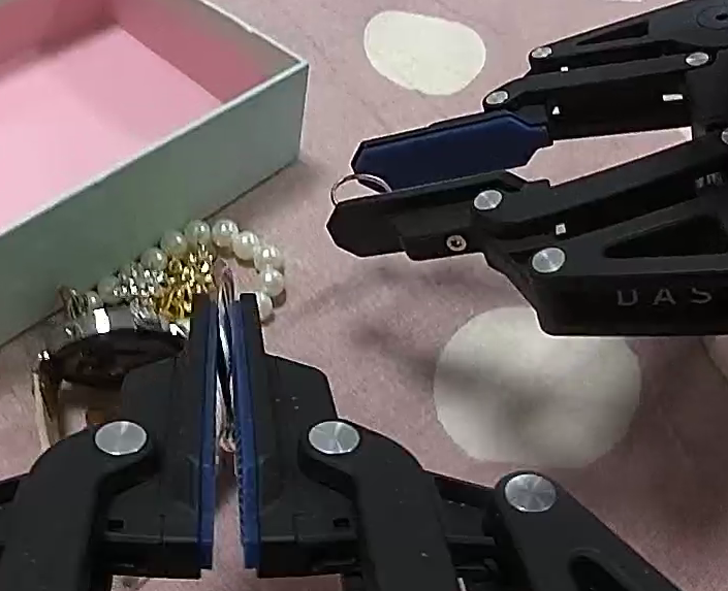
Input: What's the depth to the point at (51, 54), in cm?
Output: ~26.8 centimeters
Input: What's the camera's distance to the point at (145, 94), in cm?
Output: ~26.5 centimeters
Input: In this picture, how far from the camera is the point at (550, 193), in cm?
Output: ~14.0 centimeters
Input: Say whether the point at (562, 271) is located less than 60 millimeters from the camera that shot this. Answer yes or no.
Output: no
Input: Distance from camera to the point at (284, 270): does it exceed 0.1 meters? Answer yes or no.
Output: yes
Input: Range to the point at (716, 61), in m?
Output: ~0.145 meters
